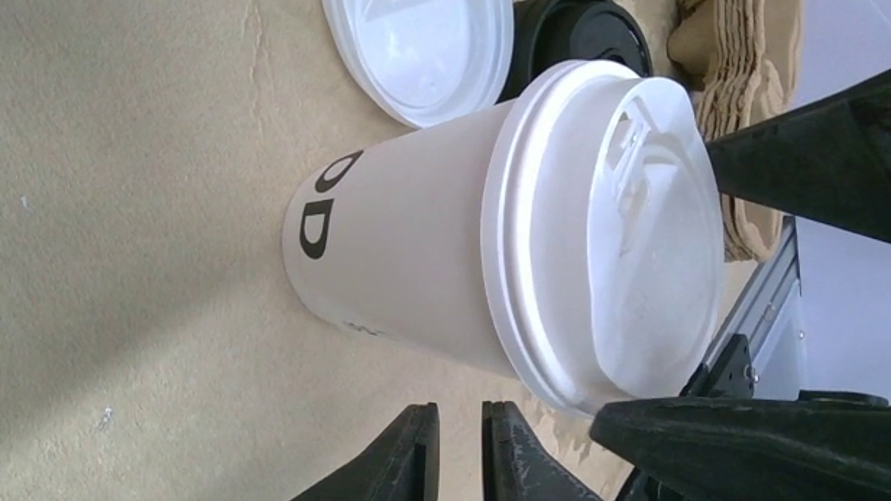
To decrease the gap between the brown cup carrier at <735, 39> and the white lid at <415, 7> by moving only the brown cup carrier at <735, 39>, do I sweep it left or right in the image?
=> left
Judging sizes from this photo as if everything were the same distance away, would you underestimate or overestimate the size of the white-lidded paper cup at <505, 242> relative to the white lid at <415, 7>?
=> overestimate
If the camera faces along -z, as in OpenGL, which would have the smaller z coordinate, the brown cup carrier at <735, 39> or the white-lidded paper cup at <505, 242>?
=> the brown cup carrier
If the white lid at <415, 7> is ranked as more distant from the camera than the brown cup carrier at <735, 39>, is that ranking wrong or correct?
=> wrong
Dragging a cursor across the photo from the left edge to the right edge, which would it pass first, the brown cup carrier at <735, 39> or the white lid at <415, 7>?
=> the white lid
